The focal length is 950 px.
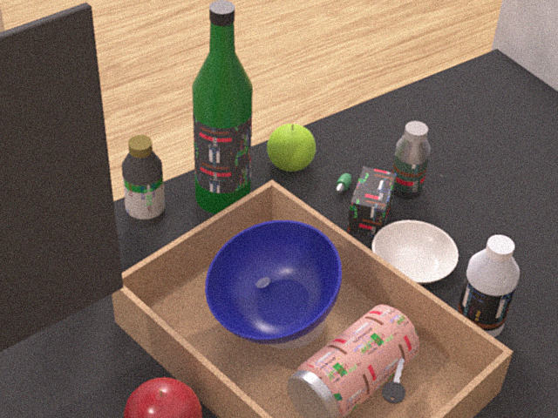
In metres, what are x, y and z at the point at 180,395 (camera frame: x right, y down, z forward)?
(-0.103, 0.194, 0.983)

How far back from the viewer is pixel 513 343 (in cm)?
114.3

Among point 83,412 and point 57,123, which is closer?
point 57,123

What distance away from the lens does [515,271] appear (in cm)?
109.0

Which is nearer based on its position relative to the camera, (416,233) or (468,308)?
(468,308)

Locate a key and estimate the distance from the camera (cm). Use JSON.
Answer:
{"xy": [395, 387], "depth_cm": 103.1}

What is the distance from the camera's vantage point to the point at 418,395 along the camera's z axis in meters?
1.079

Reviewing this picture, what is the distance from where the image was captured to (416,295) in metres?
1.108

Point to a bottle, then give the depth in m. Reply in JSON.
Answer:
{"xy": [143, 183], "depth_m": 1.209}

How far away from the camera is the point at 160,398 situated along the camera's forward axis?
3.203 feet

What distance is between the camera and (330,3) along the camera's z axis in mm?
3013

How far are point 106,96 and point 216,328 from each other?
159.8 cm

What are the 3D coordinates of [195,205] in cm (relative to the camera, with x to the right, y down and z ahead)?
(-11.4, -0.4, 129.7)

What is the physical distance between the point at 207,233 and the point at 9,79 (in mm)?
453

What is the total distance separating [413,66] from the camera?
9.107ft

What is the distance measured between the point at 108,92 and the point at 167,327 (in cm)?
168.4

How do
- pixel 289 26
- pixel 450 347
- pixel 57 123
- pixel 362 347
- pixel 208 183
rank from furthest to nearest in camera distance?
pixel 289 26 > pixel 208 183 > pixel 450 347 > pixel 362 347 > pixel 57 123

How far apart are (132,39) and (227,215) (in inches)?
69.12

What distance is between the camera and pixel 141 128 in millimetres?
2521
